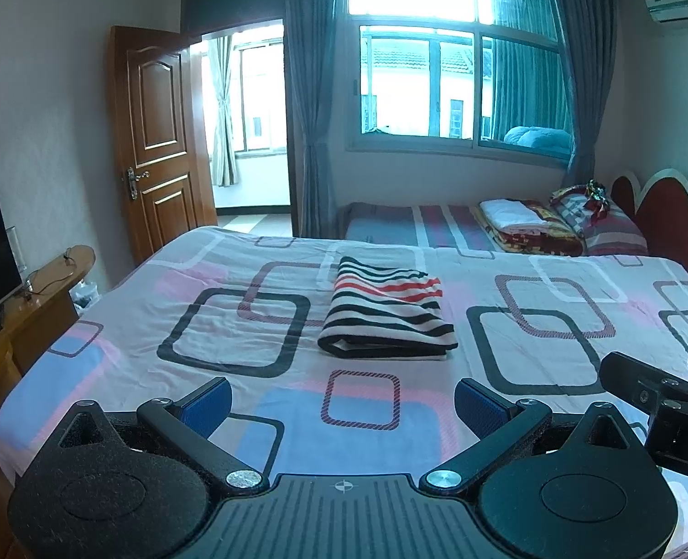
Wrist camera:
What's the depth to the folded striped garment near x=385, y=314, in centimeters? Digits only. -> 60.5
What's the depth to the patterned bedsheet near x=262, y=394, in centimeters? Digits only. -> 47.2
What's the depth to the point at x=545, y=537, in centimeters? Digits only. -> 3.7
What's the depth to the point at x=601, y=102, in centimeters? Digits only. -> 160.7
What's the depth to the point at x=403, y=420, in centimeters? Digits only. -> 43.3
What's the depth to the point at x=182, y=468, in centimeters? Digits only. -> 5.8
